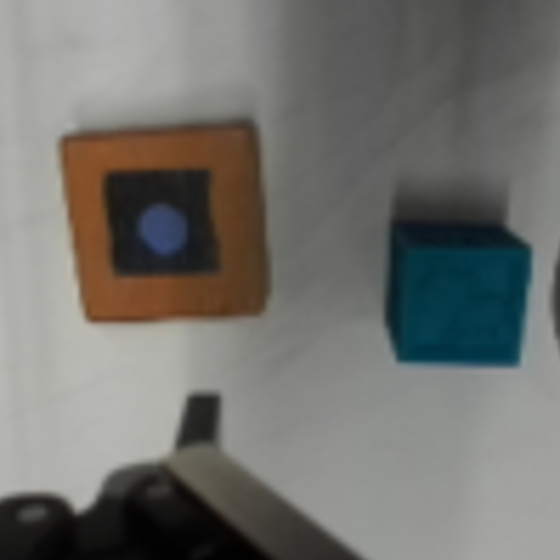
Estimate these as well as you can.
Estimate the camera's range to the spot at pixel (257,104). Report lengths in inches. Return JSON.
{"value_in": 13.3}
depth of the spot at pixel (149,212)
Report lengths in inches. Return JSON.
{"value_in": 12.4}
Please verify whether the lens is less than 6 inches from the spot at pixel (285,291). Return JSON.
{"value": false}
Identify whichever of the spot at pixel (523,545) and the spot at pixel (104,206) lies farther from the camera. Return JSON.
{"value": "spot at pixel (523,545)"}
